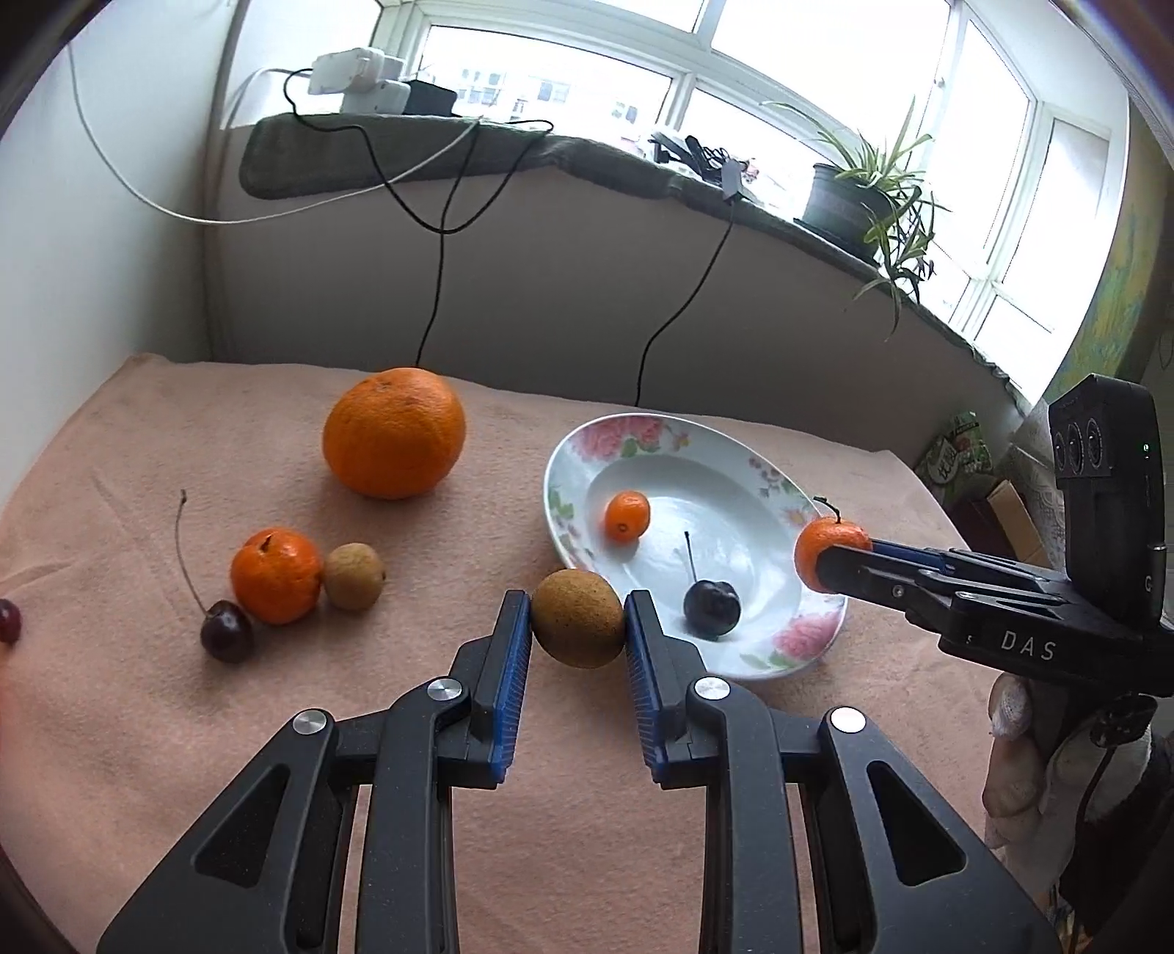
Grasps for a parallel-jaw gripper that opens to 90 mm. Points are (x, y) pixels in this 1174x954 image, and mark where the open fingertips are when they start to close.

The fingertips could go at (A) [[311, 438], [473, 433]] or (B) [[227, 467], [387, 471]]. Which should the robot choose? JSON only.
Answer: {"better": "A", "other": "finger_hits_object"}

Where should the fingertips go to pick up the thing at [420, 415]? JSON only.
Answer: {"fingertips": [[310, 444], [473, 434]]}

